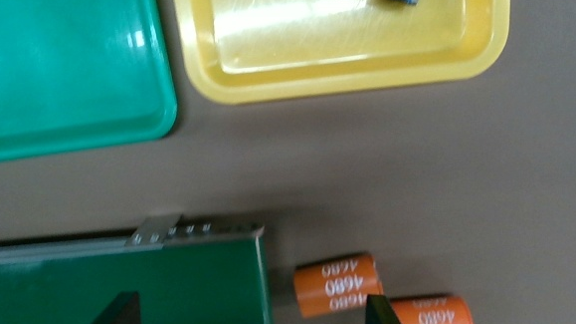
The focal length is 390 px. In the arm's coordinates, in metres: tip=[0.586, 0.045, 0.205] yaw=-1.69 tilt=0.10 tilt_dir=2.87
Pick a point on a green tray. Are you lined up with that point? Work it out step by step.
Green tray: pixel (66, 72)
Where the gripper would land: (271, 180)
Gap right in the image ≈ -0.183 m
Gap up in the image ≈ 0.103 m
Image right, in the arm's axes = (cos(yaw), sin(yaw)) = (cos(-1.69), sin(-1.69)) = (-0.119, -0.993)
Image up, in the arm's axes = (-sin(yaw), cos(yaw)) = (0.993, -0.119)
Move = gap right × image right + gap up × image up = -0.183 × (-0.119, -0.993) + 0.103 × (0.993, -0.119) = (0.124, 0.169) m
New position = tip + move = (0.586, 0.045) + (0.124, 0.169) = (0.710, 0.214) m
Distance to move = √(0.124² + 0.169²) = 0.210 m
Lined up (within 0.02 m)? 0.210 ≥ 0.02, so no
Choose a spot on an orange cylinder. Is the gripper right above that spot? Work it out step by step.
Orange cylinder: pixel (331, 286)
Where the gripper would land: (271, 180)
Gap right in the image ≈ 0.054 m
Gap up in the image ≈ -0.093 m
Image right, in the arm's axes = (cos(yaw), sin(yaw)) = (cos(-1.69), sin(-1.69)) = (-0.119, -0.993)
Image up, in the arm's axes = (-sin(yaw), cos(yaw)) = (0.993, -0.119)
Move = gap right × image right + gap up × image up = 0.054 × (-0.119, -0.993) + (-0.093) × (0.993, -0.119) = (-0.099, -0.043) m
New position = tip + move = (0.586, 0.045) + (-0.099, -0.043) = (0.487, 0.002) m
Distance to move = √((-0.099)² + (-0.043)²) = 0.108 m
Lined up (within 0.02 m)? 0.108 ≥ 0.02, so no
